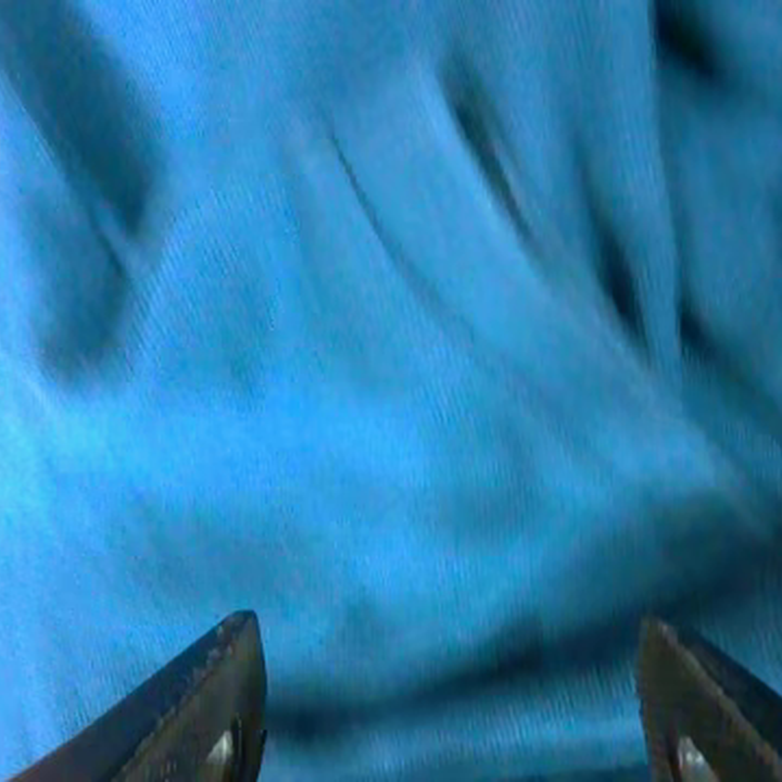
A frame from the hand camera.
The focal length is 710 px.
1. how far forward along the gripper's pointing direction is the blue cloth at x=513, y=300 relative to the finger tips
About 2.4 inches along the axis.
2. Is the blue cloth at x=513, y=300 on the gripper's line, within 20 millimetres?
No.
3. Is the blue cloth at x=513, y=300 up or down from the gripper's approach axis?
Move the gripper up.
